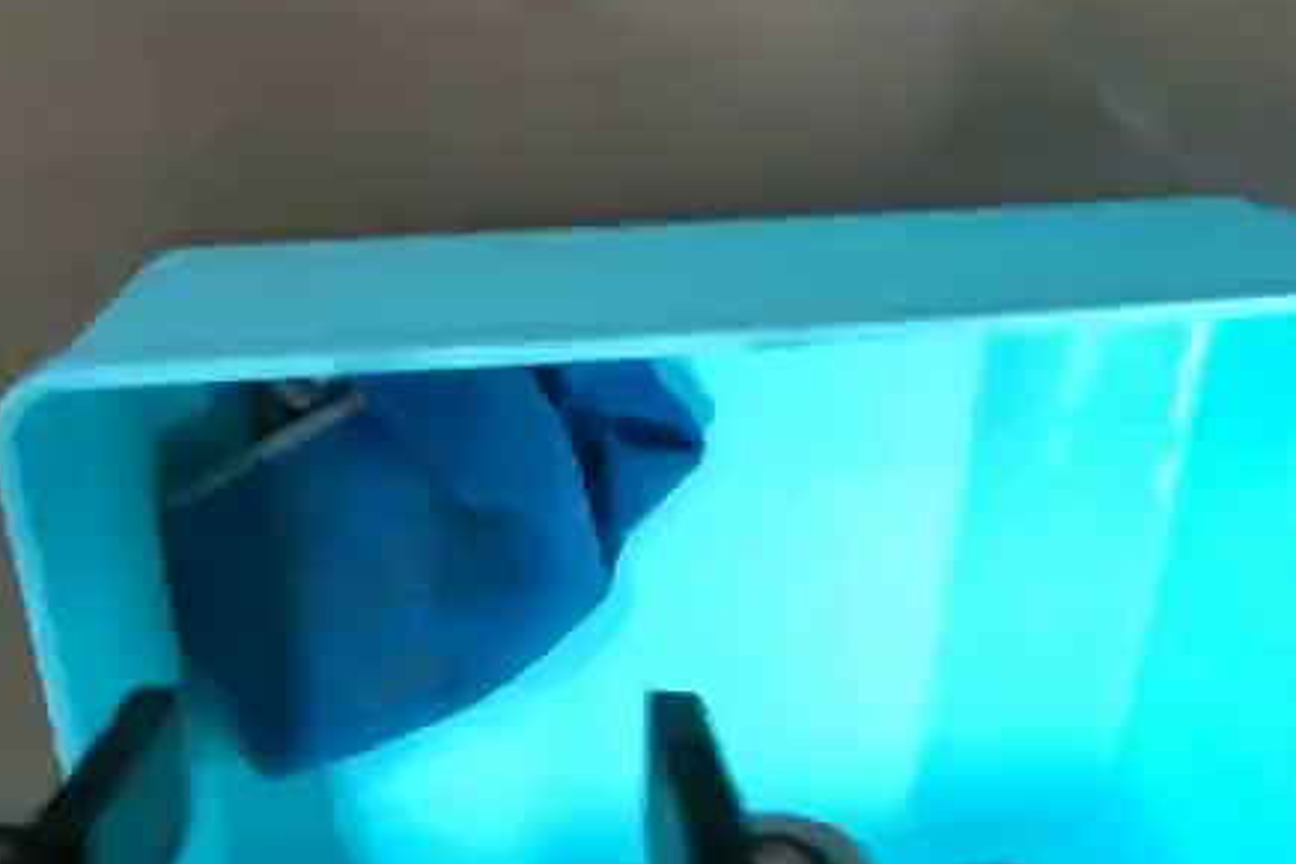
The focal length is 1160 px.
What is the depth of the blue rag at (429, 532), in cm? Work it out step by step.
True span ~ 14.5 cm
Endpoints: (197, 674), (670, 385)
Apparent span = sqrt((670 - 197)**2 + (674 - 385)**2) = 554 px
Depth = focal length * true span / apparent span = 1160 * 14.5 / 554 = 30.4 cm
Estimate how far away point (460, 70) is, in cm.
28.4
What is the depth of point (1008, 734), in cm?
37.3
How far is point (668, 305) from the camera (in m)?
0.216
